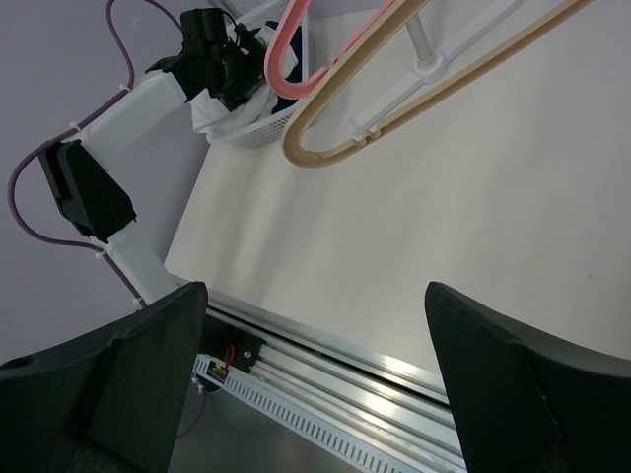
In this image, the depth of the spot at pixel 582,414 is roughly 6.1 centimeters.
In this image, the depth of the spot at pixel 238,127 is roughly 81.4 centimeters.
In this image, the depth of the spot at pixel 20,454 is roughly 6.1 centimeters.
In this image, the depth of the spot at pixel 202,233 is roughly 92.0 centimeters.
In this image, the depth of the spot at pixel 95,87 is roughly 78.5 centimeters.
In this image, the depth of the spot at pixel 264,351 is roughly 72.7 centimeters.
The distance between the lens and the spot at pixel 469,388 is 10.7 centimeters.
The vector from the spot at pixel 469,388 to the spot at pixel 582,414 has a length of 4.7 centimeters.
